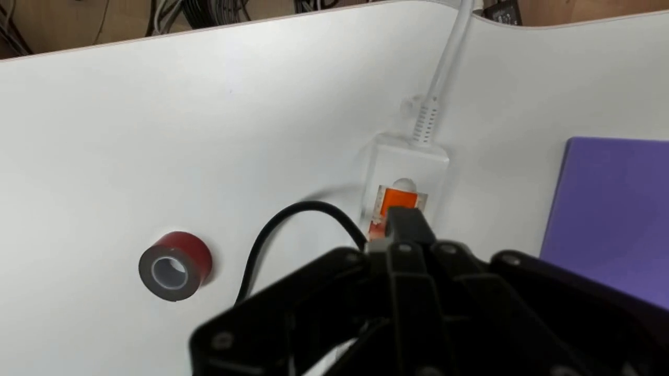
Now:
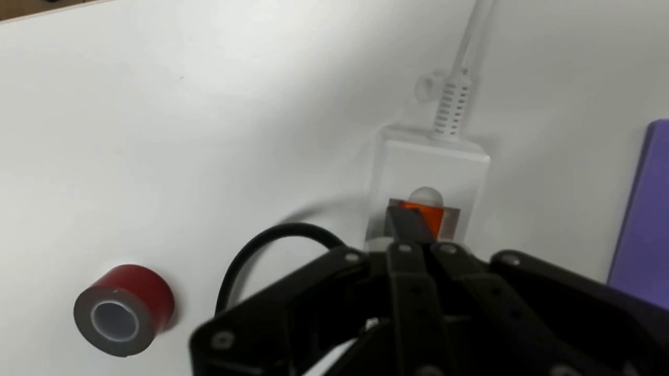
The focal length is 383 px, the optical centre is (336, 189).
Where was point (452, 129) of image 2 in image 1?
[425, 138]
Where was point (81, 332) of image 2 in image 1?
[143, 281]
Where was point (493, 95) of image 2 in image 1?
[455, 114]
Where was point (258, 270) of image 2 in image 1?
[281, 237]
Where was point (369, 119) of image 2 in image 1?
[366, 128]
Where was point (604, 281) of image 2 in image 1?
[535, 253]
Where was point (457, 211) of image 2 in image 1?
[426, 195]
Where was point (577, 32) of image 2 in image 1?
[515, 73]
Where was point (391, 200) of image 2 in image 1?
[380, 187]
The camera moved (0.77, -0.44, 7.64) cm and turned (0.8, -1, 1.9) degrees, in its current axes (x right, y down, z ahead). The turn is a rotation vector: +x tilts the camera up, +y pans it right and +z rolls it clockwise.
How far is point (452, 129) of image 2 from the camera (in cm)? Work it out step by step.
Match in image 1: (425, 138)
Lens distortion: small
Corrected for the turn = (425, 138) rotated by (-0.8, 1, -1.9) degrees = (430, 140)
Parallax in x = 430 − 452 = -22 px
Pixels from centre = 430 − 336 = 94 px
Depth = (focal length × move right − pixels from centre × move ahead) ÷ parallax = (383 × 0.77 − 94 × 7.64) ÷ (-22) = (294.91 − 718.16) ÷ (-22) = -423.25 ÷ (-22) = 19.2 cm
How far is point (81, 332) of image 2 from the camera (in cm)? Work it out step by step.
Match in image 1: (143, 281)
Lens distortion: small
Corrected for the turn = (143, 281) rotated by (-0.8, 1, -1.9) degrees = (154, 292)
Parallax in x = 154 − 81 = 73 px
Pixels from centre = 154 − 336 = -182 px
Depth = (focal length × move right − pixels from centre × move ahead) ÷ parallax = (383 × 0.77 − (-182) × 7.64) ÷ 73 = (294.91 − (-1390.48)) ÷ 73 = 1685.39 ÷ 73 = 23.1 cm
